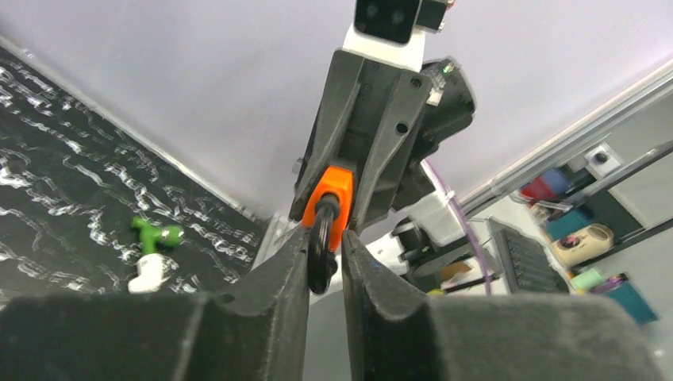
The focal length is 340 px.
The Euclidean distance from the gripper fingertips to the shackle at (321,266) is 1.1 inches.
